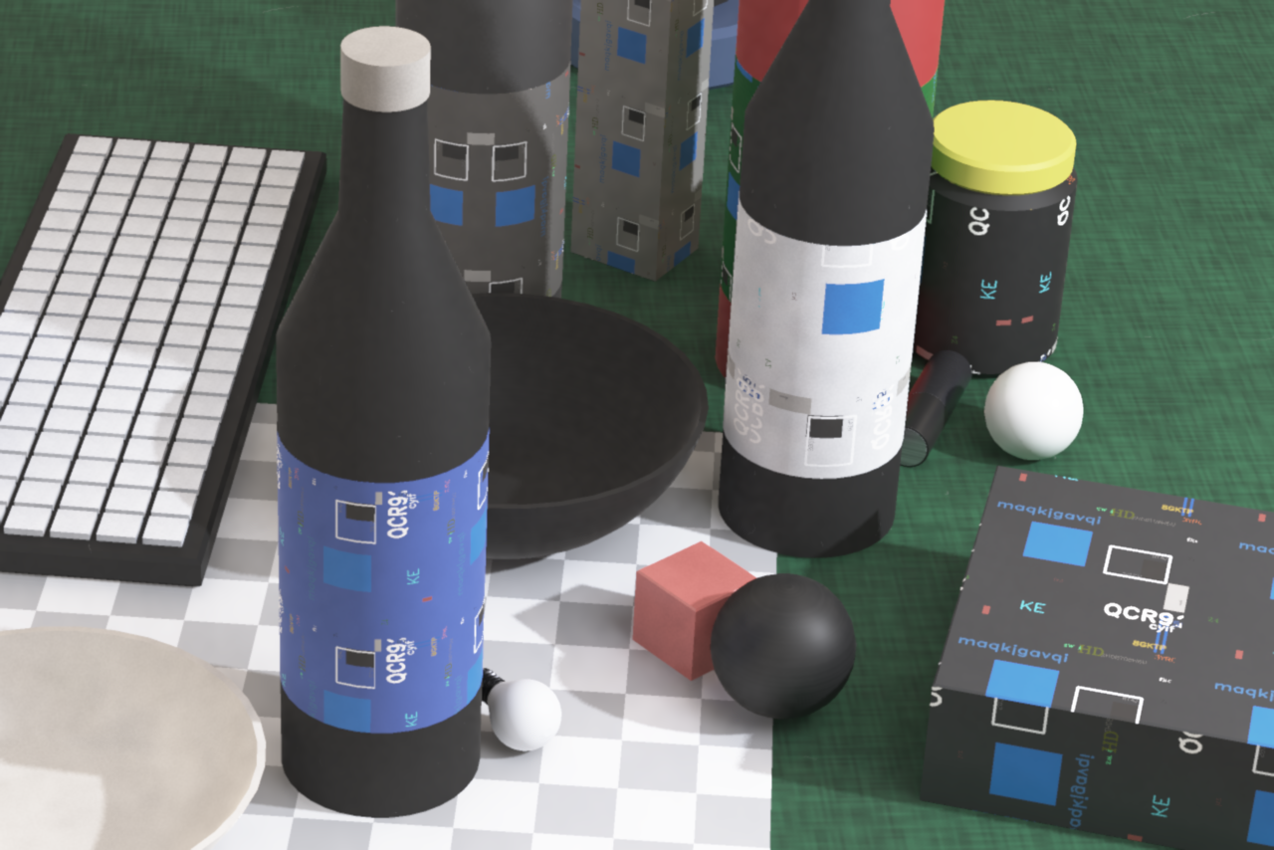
Going straight from the ball located at (x=1033, y=411) to the spot at (x=1068, y=602) covers 18 centimetres.
distance from the keyboard located at (x=140, y=348) to the jar located at (x=995, y=235) is roughly 38 centimetres
By my estimate, the ball located at (x=1033, y=411) is 150 centimetres from the camera.
The spot at (x=271, y=296) lies at a distance from the cube located at (x=684, y=605) of about 32 centimetres.
From the lens, the cube located at (x=684, y=605) is about 136 centimetres away.
Seen from the camera, the keyboard located at (x=140, y=348) lies at a depth of 154 centimetres.
